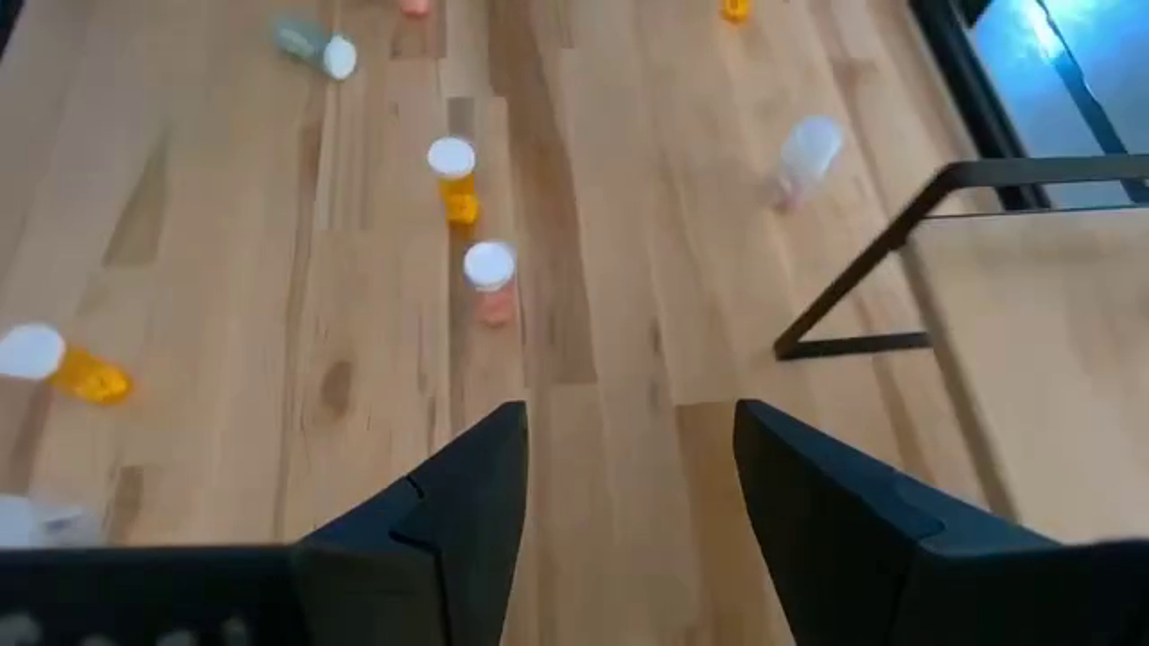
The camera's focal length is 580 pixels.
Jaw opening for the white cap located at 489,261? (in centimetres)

2.6 centimetres

